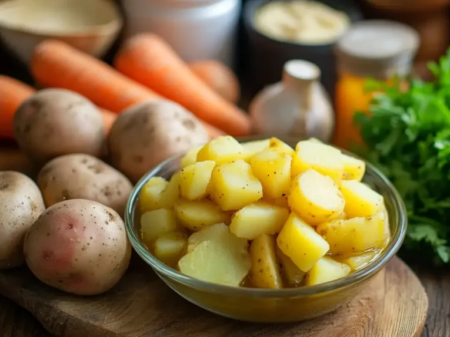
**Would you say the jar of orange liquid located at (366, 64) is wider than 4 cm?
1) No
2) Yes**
2) Yes

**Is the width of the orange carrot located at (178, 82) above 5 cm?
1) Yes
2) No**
2) No

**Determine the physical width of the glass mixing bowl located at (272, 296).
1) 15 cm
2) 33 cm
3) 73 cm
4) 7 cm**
1) 15 cm

